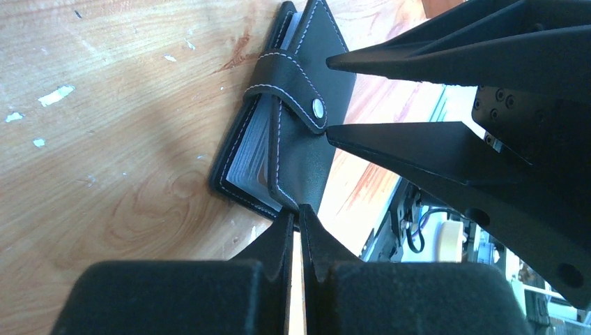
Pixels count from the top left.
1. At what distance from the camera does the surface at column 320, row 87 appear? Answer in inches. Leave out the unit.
6.0
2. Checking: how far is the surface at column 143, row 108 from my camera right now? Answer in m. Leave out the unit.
0.100
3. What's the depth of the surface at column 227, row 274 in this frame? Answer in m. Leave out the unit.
0.033
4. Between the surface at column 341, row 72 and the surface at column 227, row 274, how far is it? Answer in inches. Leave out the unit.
6.4
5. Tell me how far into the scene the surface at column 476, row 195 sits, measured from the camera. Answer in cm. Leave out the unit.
11.7
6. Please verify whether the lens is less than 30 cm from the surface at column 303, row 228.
yes
